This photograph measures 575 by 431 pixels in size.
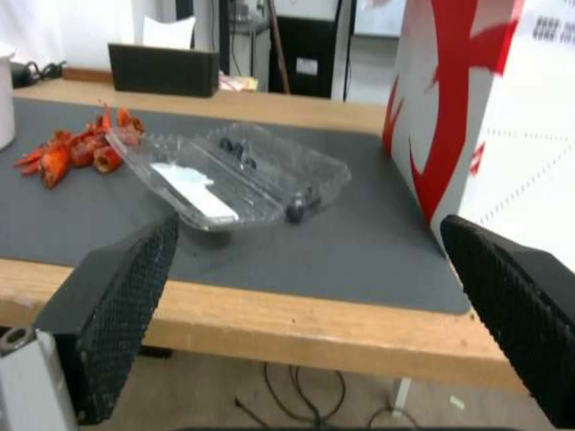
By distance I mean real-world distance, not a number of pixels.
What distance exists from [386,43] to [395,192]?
2.540 meters

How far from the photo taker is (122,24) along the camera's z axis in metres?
0.751

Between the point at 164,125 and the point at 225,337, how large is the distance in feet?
1.384

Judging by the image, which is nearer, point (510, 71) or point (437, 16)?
point (510, 71)

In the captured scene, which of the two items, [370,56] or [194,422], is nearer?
[194,422]

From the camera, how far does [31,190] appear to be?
0.346m

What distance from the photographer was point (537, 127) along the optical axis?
256mm

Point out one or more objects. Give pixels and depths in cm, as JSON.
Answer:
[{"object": "delivery bag", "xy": [492, 102], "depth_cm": 24.6}]

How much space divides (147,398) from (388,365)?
1.066 meters

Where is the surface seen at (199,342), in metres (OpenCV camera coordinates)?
(-0.061, 0.065, 0.221)

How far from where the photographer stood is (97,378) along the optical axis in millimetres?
73

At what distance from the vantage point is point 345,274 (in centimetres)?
27.4

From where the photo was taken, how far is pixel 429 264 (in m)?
0.290

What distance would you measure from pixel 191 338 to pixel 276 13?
2747 mm

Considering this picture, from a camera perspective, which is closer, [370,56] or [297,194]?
[297,194]

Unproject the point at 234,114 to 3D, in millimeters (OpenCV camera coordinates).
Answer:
(-107, -152, 638)

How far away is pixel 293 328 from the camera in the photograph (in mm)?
220

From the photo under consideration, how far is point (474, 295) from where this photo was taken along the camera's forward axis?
10.4 centimetres
